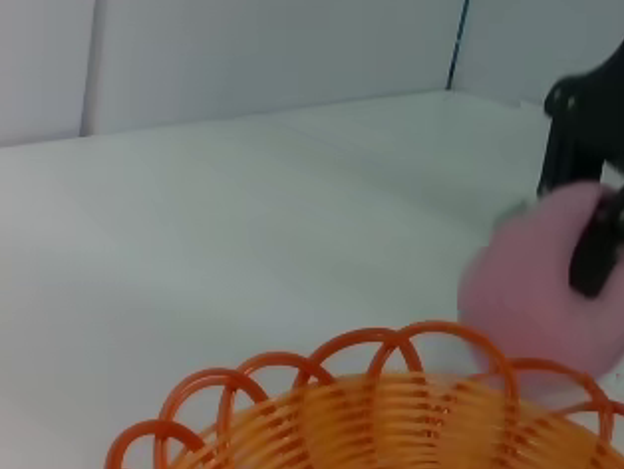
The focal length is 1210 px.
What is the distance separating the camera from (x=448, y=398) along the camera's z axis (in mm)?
340

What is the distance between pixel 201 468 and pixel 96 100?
14.05 inches

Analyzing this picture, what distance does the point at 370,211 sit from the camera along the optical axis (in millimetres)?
582

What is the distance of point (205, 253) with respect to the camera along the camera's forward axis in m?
0.49

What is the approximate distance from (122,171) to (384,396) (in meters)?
0.28

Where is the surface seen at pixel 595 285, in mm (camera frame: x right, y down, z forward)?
(85, 15, 361)

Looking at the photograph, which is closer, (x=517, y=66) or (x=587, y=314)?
(x=587, y=314)

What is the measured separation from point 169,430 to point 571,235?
14.4cm

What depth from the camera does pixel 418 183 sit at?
64.4cm

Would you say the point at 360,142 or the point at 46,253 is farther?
the point at 360,142

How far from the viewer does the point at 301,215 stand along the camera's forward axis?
56.1 cm

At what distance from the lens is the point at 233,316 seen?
0.44m

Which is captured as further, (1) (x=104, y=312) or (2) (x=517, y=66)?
(2) (x=517, y=66)

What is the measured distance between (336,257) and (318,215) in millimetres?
55

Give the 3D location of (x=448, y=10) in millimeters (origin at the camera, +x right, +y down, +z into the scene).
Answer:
(95, -157, 842)

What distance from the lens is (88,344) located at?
400 millimetres

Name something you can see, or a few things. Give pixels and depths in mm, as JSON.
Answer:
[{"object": "peach", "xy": [531, 305], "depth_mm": 365}]

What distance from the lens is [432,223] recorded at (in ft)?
1.91
